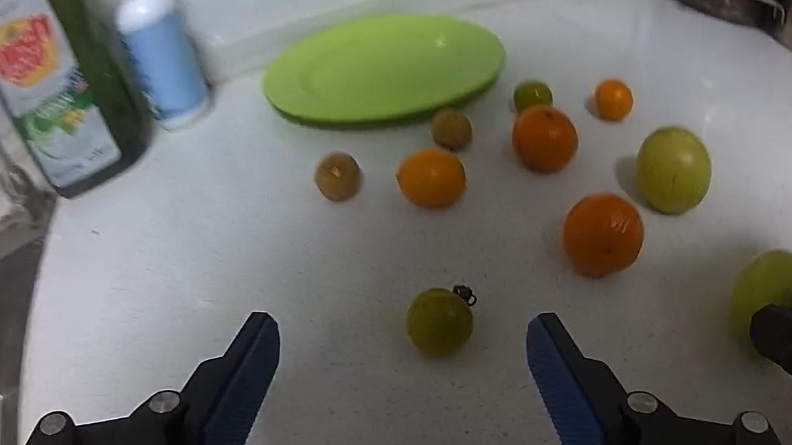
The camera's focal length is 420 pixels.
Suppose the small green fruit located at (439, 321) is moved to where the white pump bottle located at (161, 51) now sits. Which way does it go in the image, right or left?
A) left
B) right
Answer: A
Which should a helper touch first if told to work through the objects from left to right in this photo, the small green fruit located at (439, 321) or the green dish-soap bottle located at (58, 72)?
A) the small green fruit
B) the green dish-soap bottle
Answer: B
